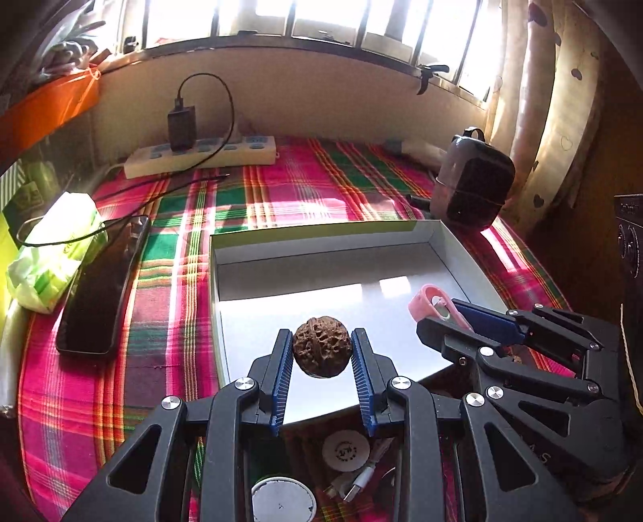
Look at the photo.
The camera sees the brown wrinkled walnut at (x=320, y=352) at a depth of 10.5 centimetres.
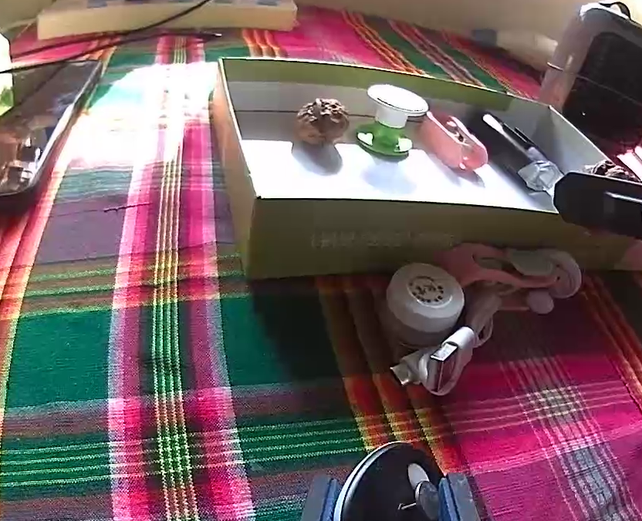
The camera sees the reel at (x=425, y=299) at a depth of 15.8 centimetres.
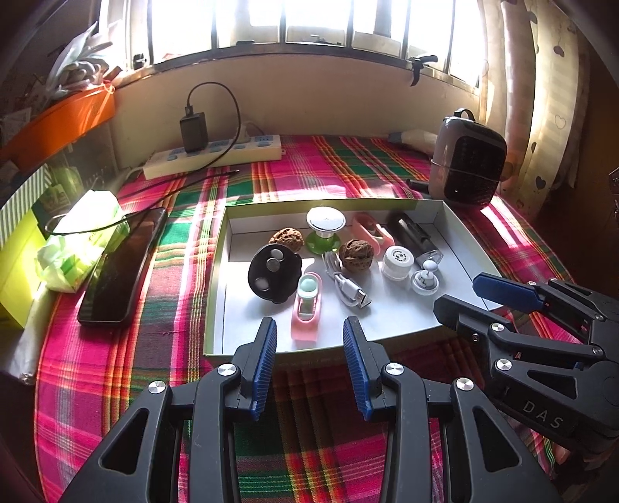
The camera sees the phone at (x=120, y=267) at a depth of 19.2 centimetres.
